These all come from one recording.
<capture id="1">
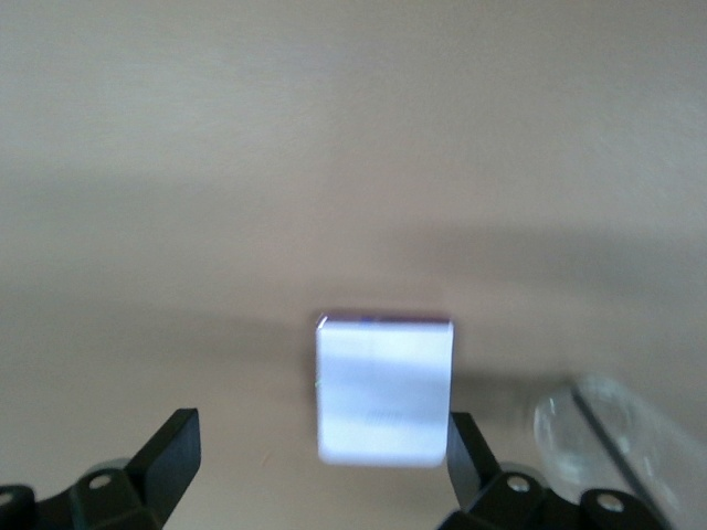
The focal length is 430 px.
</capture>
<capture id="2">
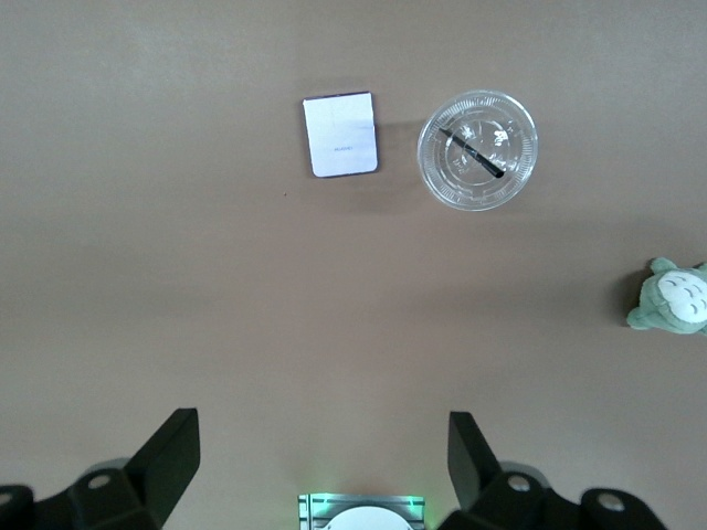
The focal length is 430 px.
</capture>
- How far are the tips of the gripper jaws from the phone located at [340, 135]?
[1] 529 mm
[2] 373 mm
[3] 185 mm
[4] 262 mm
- 2
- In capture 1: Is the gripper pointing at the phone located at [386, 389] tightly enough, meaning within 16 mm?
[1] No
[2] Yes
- 1
